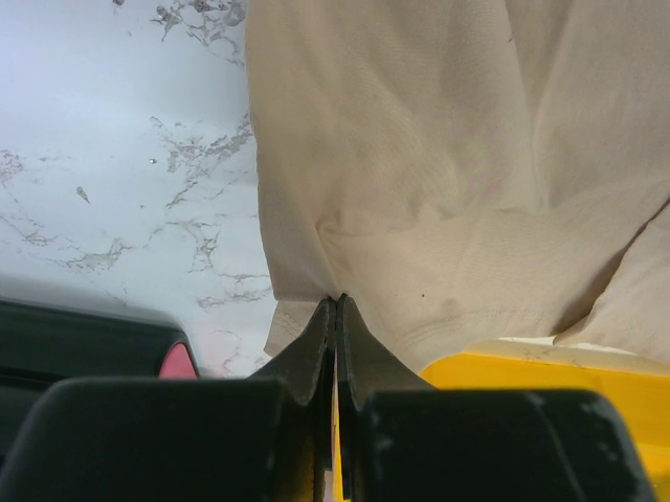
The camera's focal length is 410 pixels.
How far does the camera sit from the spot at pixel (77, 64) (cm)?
19.1
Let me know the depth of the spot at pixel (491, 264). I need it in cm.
24.6
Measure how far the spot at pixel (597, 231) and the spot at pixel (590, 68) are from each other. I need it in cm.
9.4
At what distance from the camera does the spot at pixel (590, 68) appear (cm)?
16.3
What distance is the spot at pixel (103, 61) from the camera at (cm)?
18.8
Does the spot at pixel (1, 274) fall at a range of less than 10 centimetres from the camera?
Nope
